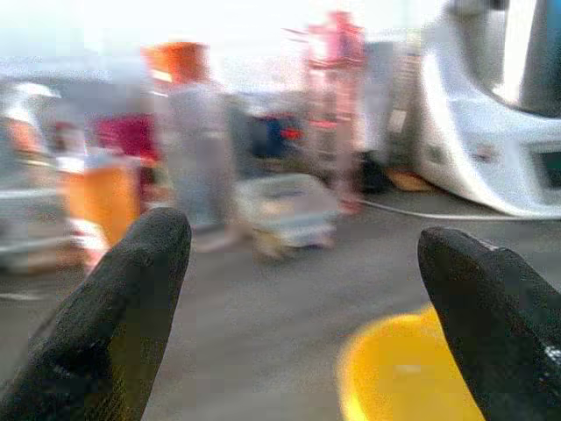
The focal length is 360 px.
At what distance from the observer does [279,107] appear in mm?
546

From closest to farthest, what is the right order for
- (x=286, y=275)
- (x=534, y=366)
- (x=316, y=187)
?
(x=534, y=366) < (x=286, y=275) < (x=316, y=187)

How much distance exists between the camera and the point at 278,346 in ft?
0.93

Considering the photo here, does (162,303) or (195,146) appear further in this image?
(195,146)

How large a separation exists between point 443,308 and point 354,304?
9.48 inches

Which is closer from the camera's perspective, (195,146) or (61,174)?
(61,174)

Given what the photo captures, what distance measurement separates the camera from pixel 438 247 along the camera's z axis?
0.306 feet

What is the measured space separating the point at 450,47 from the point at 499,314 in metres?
0.54

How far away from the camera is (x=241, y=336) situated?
0.975 ft

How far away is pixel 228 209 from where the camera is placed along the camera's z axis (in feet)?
1.43

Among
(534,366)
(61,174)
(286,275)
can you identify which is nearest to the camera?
(534,366)

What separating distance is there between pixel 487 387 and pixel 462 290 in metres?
0.02

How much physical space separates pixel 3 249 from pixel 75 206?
0.20m

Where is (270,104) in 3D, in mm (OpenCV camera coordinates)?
(-19, -163, 564)

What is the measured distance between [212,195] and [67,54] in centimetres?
32.8

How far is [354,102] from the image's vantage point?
0.48m

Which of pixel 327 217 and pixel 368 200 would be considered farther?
pixel 368 200

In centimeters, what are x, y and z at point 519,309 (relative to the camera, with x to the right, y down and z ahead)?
(4.2, 1.8, 6.3)

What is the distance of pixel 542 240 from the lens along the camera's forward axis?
1.300 ft

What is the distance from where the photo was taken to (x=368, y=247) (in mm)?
410

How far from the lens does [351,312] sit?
31.3 centimetres

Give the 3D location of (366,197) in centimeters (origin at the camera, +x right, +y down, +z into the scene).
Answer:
(12.6, -1.5, 53.1)

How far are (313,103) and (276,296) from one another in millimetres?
256
